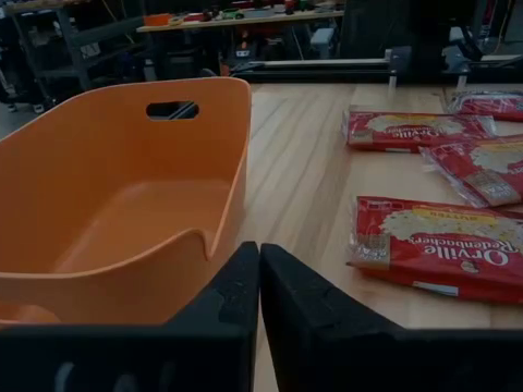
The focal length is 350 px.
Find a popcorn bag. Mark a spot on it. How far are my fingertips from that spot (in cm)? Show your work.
Where the fingertips would meet: pixel (263, 260), depth ≈ 11.0 cm
Popcorn bag: pixel (397, 132), depth ≈ 44.3 cm
Ahead = object depth - fingertip depth = 44.3 - 11.0 = 33.3 cm
Right of the fingertips ≈ 19.9 cm
Down from the fingertips ≈ -10.4 cm
Distance = √(ahead² + right² + down²) = √(33.3² + 19.9² + (-10.4)²) = 40.2 cm
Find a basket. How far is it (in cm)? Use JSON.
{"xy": [72, 230], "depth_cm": 33.9}
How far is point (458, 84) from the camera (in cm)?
59.1
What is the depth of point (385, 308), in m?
0.24
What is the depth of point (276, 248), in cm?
10.0
